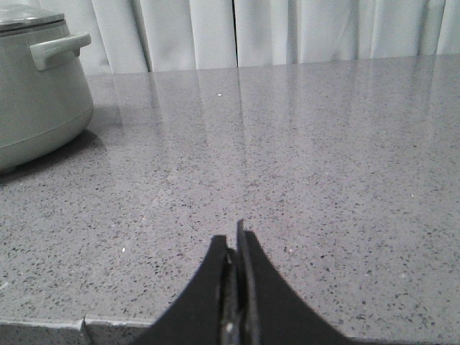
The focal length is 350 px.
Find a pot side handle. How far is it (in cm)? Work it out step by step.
Location: (50, 54)
Edges: (33, 59), (90, 42)
Size in pixels = sqrt((90 - 33)^2 + (59 - 42)^2) = 59 px
Physical size ≈ 6.0 cm
Depth = focal length * physical size / size in pixels = 350 * 6.0 / 59 = 35.6 cm
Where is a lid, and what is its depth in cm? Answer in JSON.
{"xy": [42, 17], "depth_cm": 36.4}
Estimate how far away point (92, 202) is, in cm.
31.3
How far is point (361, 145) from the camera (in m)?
0.366
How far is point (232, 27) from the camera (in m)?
0.720
